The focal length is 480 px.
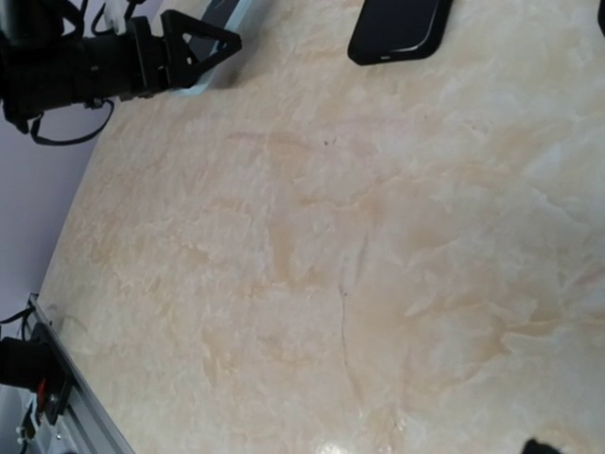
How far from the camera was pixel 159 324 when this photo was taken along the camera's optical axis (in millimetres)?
425

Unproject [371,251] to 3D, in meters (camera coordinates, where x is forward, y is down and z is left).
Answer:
(0.282, 0.014, -0.043)

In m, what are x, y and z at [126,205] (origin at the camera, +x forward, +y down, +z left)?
(0.571, -0.026, 0.210)

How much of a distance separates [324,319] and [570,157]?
0.165 m

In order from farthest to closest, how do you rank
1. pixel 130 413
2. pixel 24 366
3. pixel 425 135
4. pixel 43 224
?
pixel 43 224 → pixel 24 366 → pixel 130 413 → pixel 425 135

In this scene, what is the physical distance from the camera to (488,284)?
22.4 cm

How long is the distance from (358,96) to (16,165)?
0.627m

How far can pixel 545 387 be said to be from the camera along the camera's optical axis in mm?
188

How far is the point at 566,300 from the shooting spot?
19.4 centimetres

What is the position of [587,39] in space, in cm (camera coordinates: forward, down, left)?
(22.2, -9.9, -15.3)

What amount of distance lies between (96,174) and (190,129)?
0.265 meters

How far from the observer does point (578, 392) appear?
0.178 meters

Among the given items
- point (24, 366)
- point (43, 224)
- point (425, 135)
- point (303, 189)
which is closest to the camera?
point (425, 135)

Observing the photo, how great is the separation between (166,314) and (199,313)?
0.053m

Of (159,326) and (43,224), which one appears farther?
(43,224)

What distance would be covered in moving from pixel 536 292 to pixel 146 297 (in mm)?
364

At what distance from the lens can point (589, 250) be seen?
194 millimetres

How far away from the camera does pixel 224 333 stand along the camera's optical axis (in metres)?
0.354

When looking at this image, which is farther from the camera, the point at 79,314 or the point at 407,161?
the point at 79,314

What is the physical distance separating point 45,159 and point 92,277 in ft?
0.934

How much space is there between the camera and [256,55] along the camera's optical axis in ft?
1.523

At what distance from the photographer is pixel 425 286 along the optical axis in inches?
9.78

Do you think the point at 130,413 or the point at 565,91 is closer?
the point at 565,91
